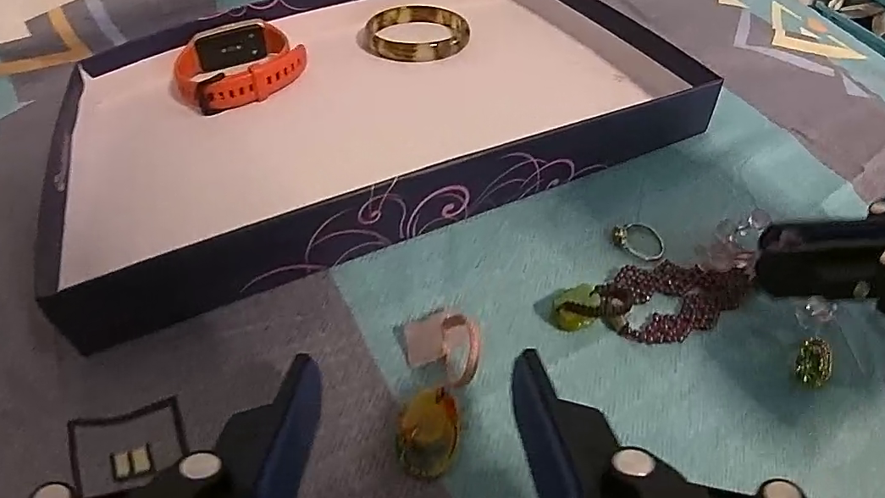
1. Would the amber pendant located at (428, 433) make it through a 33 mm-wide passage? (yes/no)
Yes
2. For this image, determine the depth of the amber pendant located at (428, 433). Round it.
5 in
